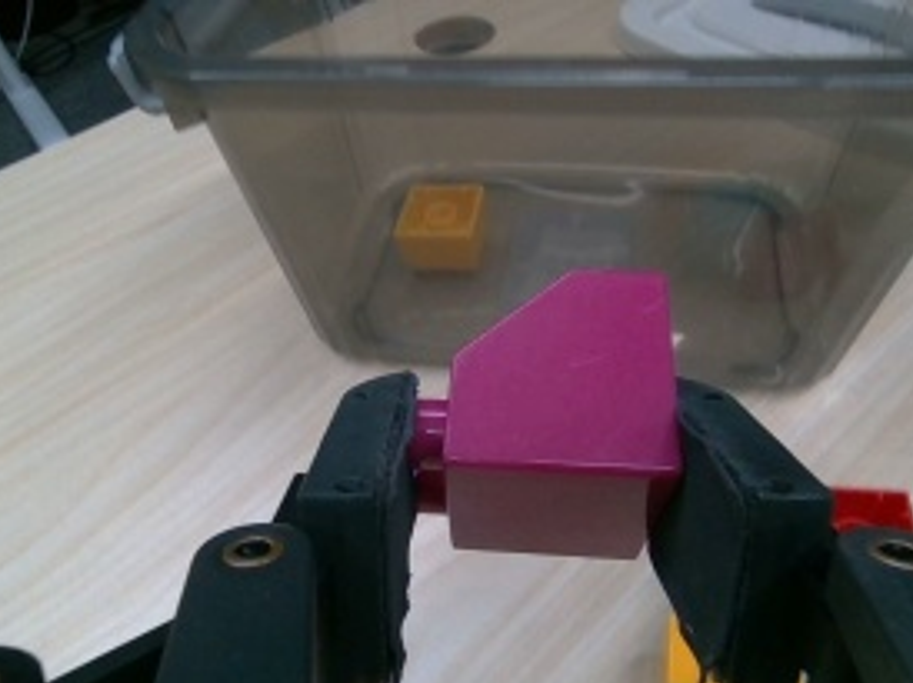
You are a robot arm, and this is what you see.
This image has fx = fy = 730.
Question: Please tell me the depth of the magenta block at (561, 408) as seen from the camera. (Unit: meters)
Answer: 0.091 meters.

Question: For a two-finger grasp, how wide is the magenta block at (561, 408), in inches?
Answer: 1.1 inches.

